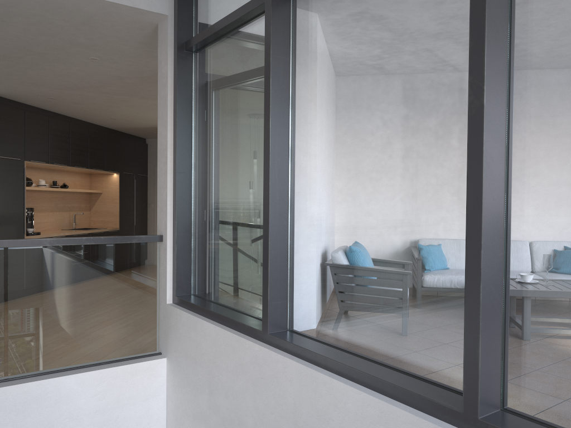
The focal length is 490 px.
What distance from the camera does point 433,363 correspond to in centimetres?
188

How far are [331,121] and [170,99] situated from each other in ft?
5.51

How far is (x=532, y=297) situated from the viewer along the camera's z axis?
5.15ft

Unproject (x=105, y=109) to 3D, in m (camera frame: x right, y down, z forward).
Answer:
(-2.64, -1.54, 7.27)

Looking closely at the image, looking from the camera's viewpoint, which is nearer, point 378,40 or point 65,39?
point 378,40

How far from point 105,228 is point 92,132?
1742mm

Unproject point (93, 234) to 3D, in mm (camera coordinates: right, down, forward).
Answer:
(-3319, 353, 8568)

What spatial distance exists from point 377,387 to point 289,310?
0.79m

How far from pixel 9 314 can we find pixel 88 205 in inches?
263

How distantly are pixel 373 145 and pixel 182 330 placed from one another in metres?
2.00

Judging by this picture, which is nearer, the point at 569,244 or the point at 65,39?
the point at 569,244

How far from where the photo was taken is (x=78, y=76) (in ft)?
17.6

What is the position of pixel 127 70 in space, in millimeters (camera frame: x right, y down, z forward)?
(-1624, -1480, 5098)

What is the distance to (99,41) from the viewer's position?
13.7ft

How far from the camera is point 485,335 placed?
1.60m

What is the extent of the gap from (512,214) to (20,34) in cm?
404

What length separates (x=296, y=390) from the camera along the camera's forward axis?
2.32 m

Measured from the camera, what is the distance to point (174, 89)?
361 centimetres

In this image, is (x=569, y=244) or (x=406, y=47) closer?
(x=569, y=244)

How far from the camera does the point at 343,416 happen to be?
2.05 metres

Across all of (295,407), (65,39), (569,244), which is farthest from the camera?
(65,39)

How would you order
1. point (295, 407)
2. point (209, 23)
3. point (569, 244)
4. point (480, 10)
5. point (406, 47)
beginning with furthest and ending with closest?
point (209, 23) > point (295, 407) > point (406, 47) > point (480, 10) > point (569, 244)

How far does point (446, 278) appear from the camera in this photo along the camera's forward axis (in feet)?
6.01
